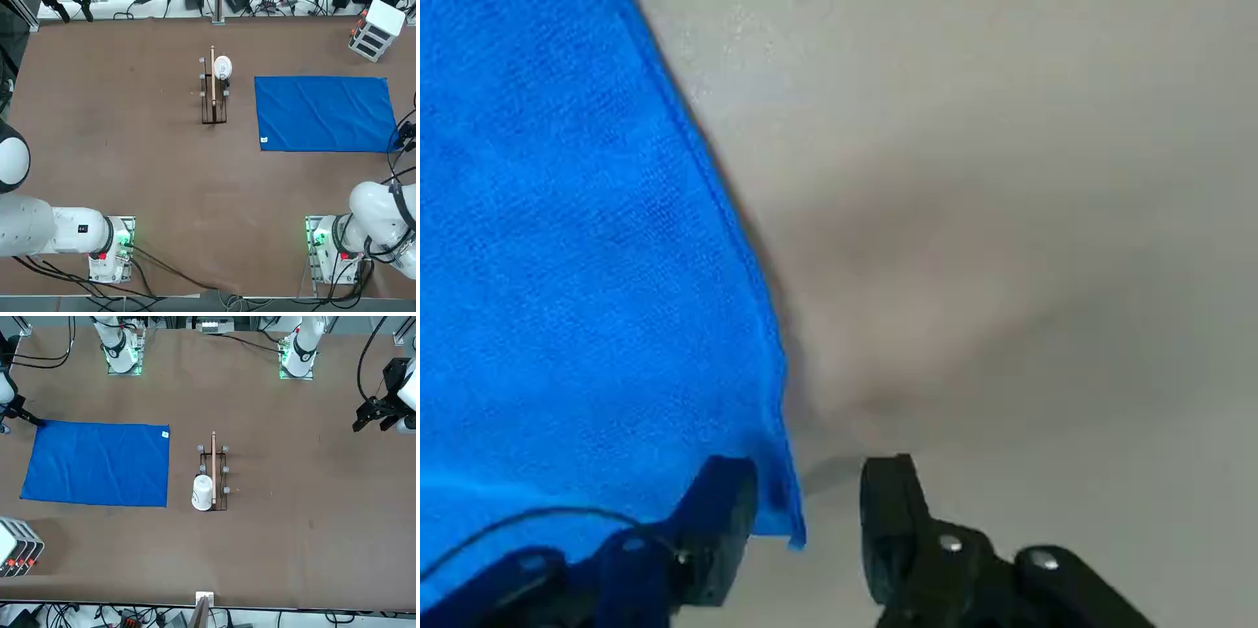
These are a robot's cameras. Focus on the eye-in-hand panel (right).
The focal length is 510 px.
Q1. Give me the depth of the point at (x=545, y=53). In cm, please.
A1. 14.1

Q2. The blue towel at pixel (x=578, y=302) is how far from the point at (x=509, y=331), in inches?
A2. 1.1

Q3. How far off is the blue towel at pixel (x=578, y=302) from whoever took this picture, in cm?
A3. 16.4

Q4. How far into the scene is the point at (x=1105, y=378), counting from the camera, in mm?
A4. 168

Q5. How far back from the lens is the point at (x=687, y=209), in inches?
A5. 6.0

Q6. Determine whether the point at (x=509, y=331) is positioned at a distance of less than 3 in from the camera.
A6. No.

